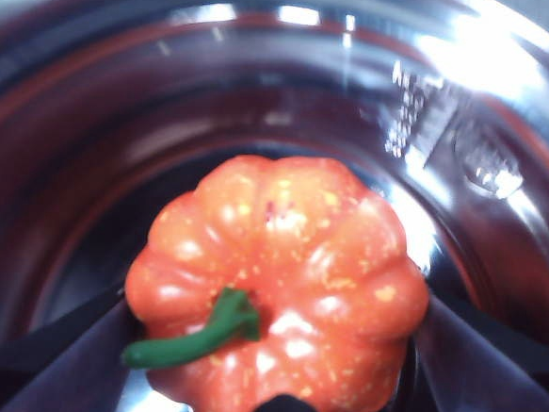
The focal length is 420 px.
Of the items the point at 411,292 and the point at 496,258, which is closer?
the point at 411,292

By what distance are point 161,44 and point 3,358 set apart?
0.11 meters

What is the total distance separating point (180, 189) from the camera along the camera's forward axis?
0.604 ft

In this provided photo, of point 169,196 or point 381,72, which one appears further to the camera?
point 169,196

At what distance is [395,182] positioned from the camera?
16.7 centimetres

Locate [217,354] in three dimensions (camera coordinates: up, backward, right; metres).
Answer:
(-0.036, -0.104, -0.014)

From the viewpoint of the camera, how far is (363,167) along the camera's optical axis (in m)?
0.17

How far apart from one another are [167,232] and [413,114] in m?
0.09

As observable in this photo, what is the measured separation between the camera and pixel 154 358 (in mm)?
83

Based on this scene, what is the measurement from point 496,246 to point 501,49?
64mm

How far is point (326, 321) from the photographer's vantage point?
10.2 centimetres

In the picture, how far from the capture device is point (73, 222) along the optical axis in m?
0.17

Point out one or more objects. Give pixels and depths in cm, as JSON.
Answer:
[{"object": "orange pumpkin", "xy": [280, 280], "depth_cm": 10.5}, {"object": "shiny pot bowl", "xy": [252, 63], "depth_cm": 15.8}]

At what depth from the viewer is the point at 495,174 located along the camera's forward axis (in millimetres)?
140

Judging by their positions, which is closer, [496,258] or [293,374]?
[293,374]

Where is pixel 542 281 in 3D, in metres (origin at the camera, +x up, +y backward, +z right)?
(-0.023, -0.130, 0.082)

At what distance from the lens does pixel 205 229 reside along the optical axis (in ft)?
0.35
